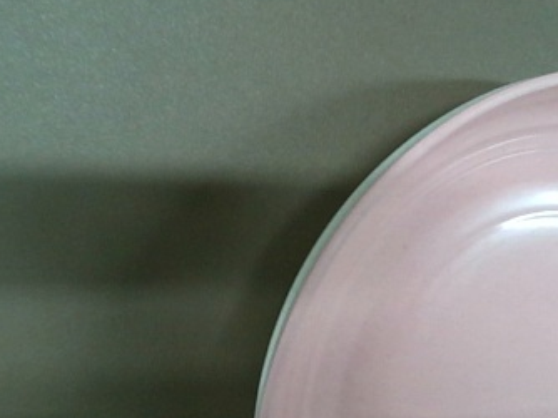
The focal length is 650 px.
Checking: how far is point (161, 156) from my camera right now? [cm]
16.8
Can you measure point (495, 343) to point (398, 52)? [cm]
8.6
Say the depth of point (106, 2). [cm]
16.1
